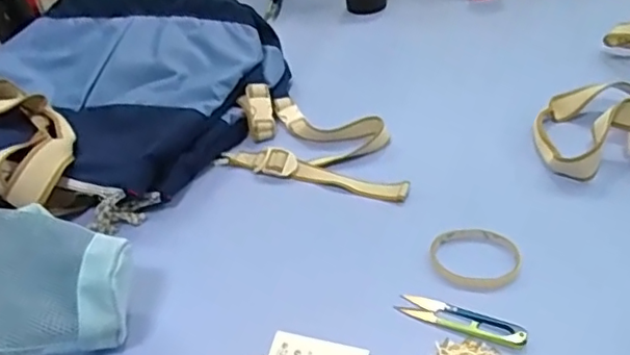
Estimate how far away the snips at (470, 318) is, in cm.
53.0
